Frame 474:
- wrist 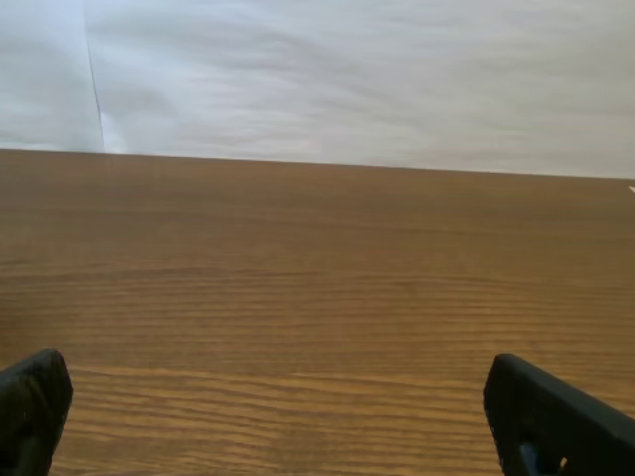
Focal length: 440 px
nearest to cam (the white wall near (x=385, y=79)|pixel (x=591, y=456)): Pixel (x=591, y=456)
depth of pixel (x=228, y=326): 35 centimetres
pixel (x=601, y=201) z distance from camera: 64 centimetres
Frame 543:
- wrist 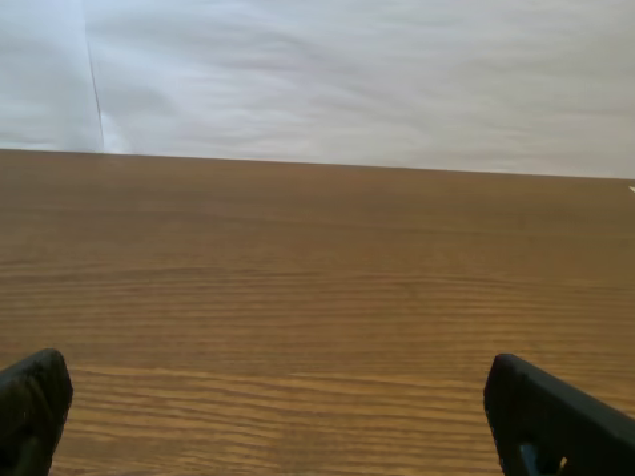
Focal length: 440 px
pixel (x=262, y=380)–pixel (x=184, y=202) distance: 28 centimetres
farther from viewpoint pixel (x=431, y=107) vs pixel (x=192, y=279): Pixel (x=431, y=107)
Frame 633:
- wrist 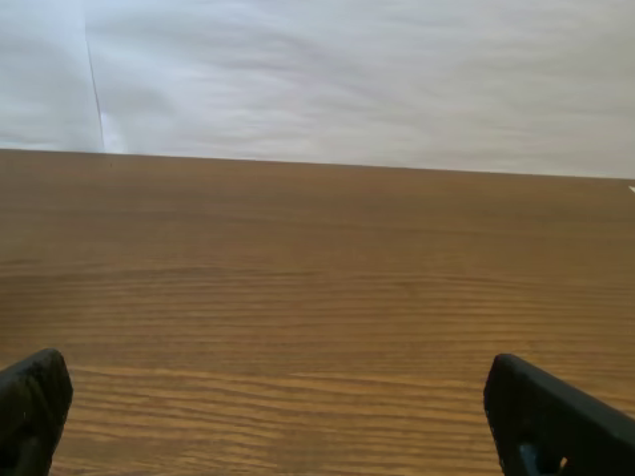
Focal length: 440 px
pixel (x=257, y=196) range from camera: 55 centimetres
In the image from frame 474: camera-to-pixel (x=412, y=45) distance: 57 centimetres
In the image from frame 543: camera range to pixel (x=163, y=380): 29 centimetres
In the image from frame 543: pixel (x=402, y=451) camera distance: 27 centimetres
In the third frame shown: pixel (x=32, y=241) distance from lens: 41 centimetres
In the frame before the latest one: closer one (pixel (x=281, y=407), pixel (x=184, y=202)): Pixel (x=281, y=407)
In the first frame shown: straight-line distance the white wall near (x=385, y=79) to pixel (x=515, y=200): 24 centimetres
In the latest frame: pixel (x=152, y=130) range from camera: 60 centimetres
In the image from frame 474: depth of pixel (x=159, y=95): 57 centimetres
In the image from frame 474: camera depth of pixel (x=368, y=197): 57 centimetres
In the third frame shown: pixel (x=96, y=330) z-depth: 33 centimetres
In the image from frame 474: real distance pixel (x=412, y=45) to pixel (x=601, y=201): 34 centimetres
